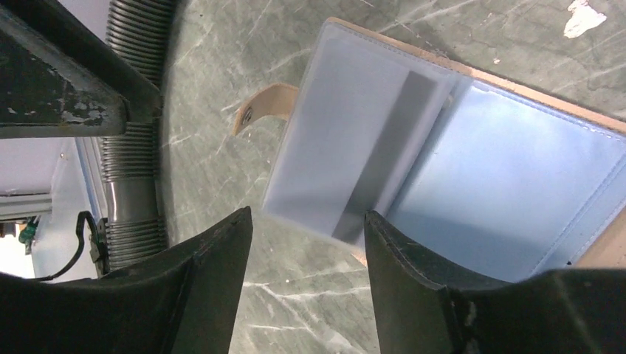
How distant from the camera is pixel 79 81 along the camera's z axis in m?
0.102

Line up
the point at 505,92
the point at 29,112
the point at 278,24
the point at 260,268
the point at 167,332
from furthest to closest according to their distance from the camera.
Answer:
1. the point at 260,268
2. the point at 278,24
3. the point at 505,92
4. the point at 29,112
5. the point at 167,332

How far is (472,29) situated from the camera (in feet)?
0.427

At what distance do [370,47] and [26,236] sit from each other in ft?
3.089

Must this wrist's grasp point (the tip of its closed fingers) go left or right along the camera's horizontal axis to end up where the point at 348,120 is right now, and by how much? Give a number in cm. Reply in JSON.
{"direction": "right", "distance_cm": 2.0}

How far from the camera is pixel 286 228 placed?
205mm

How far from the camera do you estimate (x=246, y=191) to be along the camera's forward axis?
0.229m

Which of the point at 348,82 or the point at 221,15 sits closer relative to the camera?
the point at 348,82

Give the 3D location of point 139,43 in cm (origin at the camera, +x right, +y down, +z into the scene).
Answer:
(-15.6, -11.5, 27.6)

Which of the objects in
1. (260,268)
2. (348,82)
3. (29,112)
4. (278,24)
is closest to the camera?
(29,112)

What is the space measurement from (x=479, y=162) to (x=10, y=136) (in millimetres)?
160

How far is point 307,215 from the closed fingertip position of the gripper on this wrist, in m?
0.029

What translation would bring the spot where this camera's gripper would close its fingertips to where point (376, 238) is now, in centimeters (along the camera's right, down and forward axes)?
(2.6, 0.4, -3.6)

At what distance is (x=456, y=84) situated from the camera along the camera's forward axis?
131mm

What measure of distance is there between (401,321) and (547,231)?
0.067 m

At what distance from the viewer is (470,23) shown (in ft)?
0.428

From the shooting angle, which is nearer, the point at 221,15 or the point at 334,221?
the point at 334,221

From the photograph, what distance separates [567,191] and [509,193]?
1.7 centimetres

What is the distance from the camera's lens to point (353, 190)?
6.19 inches

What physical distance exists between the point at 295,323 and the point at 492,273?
5.04 inches

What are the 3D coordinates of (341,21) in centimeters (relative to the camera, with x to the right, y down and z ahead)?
(1.2, -8.2, 16.9)

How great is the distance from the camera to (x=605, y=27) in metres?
0.105

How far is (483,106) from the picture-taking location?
12.1 cm

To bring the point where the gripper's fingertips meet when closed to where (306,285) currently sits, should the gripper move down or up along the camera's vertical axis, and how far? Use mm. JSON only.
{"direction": "down", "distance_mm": 48}

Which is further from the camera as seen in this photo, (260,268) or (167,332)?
(260,268)

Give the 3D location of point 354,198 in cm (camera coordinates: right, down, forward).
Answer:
(1.8, 1.1, 15.8)

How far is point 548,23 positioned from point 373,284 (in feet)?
0.377
